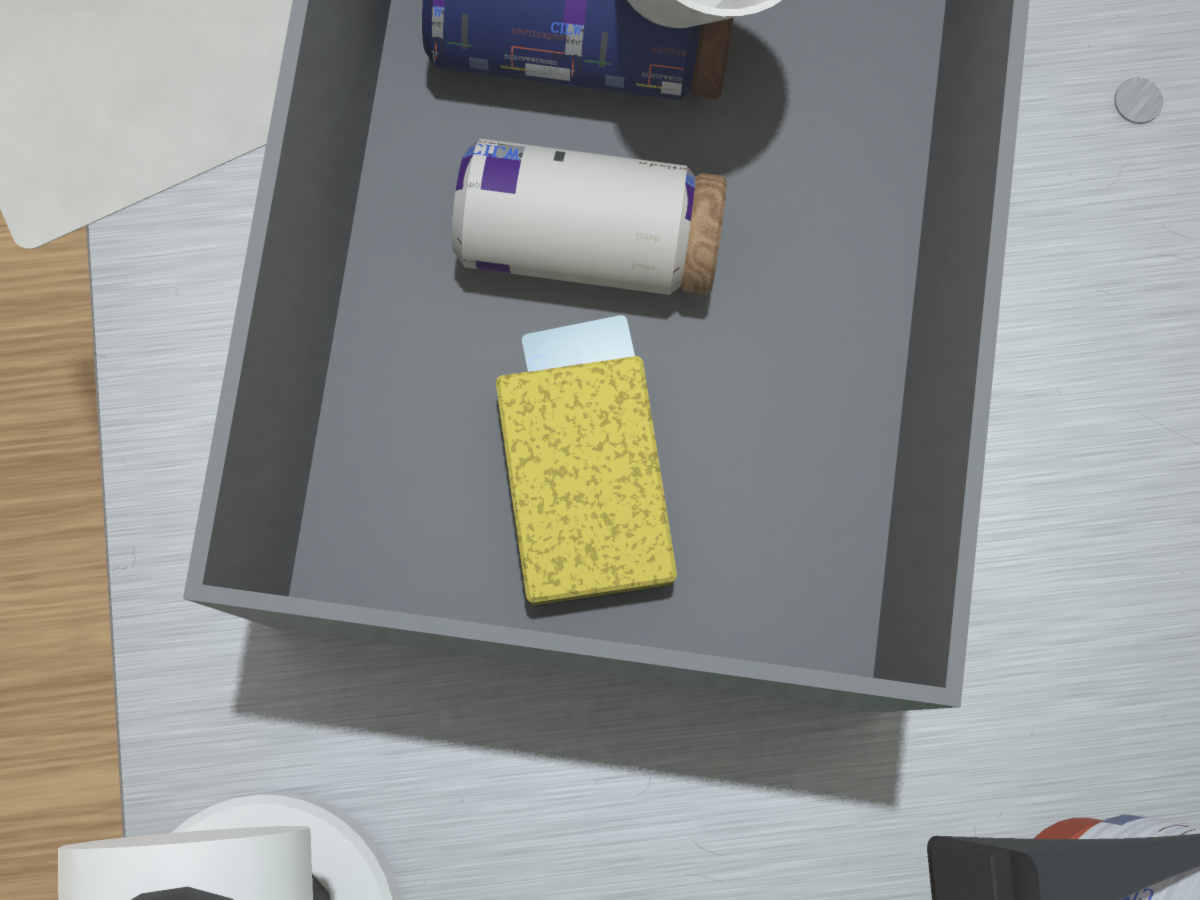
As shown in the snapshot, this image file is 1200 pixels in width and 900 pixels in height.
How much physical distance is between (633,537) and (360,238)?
0.690 feet

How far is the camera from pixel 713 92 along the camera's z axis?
78.6 centimetres

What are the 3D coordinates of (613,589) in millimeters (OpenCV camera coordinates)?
(6, 66, 754)

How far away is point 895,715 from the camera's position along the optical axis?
2.543 ft

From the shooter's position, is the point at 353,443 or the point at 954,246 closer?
the point at 954,246

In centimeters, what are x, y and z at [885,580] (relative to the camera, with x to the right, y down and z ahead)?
(13.9, 6.3, 77.7)

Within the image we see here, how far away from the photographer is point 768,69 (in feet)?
2.717

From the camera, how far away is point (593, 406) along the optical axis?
76.7 centimetres

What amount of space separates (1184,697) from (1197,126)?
0.294m

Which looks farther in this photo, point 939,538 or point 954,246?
point 954,246

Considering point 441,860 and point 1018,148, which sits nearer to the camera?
point 441,860

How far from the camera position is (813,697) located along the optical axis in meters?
0.709

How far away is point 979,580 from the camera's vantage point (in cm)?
78.7

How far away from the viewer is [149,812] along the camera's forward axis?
0.766 m

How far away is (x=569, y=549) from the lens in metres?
0.755

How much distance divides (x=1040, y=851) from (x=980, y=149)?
40.2 centimetres

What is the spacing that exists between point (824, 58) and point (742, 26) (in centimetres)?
4.6

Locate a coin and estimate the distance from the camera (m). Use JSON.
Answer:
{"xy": [1138, 100], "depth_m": 0.828}
